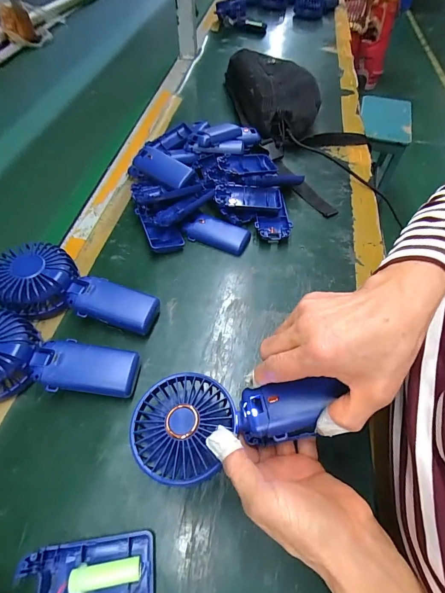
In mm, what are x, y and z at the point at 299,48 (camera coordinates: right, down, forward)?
(211, -684, 859)

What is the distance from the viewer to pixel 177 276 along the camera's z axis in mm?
392

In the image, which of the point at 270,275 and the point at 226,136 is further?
the point at 226,136

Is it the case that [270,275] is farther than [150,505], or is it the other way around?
[270,275]

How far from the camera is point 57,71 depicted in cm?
94.5

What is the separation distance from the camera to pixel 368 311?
0.209 metres

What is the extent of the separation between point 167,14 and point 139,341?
2.689 feet

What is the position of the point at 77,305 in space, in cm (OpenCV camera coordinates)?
(-15.3, 0.9, 32.8)

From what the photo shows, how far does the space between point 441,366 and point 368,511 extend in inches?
4.26

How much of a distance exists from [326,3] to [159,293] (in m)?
1.232

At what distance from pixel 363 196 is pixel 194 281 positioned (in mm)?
317

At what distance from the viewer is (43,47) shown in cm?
88.3

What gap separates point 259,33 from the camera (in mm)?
942

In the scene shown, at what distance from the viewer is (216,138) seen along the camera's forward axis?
1.586 ft

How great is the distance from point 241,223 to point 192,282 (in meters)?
0.118

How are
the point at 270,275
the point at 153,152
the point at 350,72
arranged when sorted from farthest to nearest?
the point at 350,72, the point at 153,152, the point at 270,275

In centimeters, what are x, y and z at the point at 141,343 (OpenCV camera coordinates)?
(-8.9, 5.2, 34.2)

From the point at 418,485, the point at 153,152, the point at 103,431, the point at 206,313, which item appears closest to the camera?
the point at 418,485

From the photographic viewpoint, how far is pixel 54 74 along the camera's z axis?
94.1 centimetres

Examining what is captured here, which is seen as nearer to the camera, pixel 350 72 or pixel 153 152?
pixel 153 152

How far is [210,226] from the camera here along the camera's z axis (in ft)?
1.402

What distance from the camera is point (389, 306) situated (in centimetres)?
20.6

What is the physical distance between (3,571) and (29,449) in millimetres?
82
